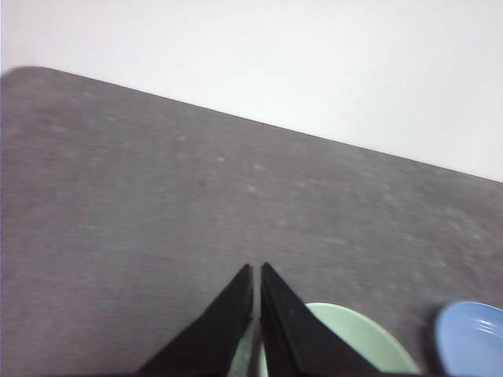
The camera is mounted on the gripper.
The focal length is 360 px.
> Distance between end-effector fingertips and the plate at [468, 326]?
417 mm.
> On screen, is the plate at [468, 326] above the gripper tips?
No.
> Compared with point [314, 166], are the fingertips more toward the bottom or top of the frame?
Bottom.
